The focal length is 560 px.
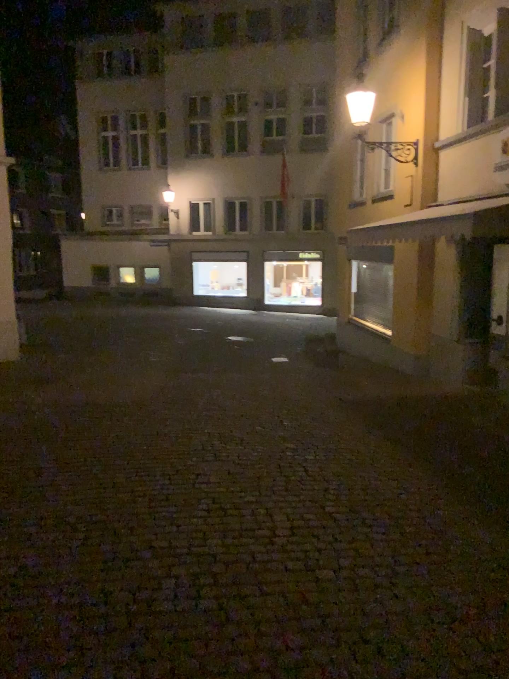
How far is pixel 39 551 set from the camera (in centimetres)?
309

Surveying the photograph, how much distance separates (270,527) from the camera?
3.49 m

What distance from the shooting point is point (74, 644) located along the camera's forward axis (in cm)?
233

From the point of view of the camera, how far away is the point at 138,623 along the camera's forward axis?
2.47 meters

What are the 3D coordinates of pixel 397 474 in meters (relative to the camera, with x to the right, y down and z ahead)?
(1.17, 1.16, 4.58)

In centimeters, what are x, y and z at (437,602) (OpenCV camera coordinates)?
(89, 131, 273)

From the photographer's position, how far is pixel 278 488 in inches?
164

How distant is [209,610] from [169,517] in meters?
1.07

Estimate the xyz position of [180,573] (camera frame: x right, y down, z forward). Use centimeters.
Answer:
(-38, 124, 289)

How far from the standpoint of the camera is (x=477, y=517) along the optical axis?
12.4 ft

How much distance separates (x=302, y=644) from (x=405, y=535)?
4.23ft

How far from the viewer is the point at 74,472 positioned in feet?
14.3

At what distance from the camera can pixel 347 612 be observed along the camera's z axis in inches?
103

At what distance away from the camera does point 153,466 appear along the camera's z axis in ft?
14.9
